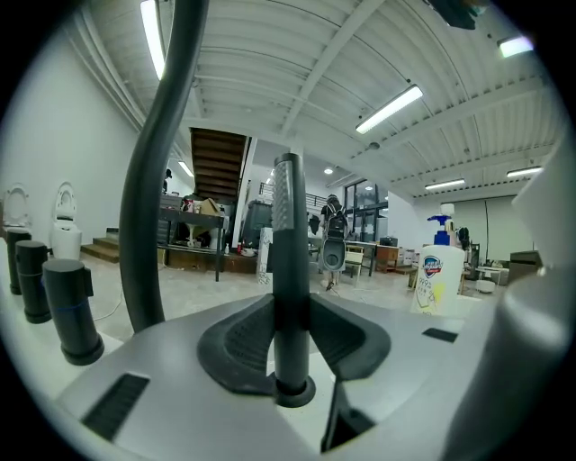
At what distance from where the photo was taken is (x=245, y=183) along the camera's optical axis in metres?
2.470

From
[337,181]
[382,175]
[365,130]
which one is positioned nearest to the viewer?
[365,130]

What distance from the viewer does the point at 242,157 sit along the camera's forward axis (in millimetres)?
2897

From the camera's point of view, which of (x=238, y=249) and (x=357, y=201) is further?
(x=357, y=201)

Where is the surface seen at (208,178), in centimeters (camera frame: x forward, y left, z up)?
(321.6, 215.9, 140.5)

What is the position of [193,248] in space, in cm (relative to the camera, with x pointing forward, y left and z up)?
(166.5, 133.7, -25.6)

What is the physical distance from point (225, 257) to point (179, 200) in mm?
1246

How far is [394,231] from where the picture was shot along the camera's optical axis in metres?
5.029

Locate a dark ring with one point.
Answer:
(293,393)

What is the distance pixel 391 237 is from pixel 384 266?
2152 millimetres

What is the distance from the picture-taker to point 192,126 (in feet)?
6.366

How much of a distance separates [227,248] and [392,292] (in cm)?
279.6

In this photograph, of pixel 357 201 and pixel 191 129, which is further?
pixel 357 201

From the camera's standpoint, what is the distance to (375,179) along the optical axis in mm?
3404

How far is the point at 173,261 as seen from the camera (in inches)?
67.14

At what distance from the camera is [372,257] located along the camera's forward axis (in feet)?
9.328

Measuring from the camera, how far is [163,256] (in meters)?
1.639

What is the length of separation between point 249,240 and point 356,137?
2.932m
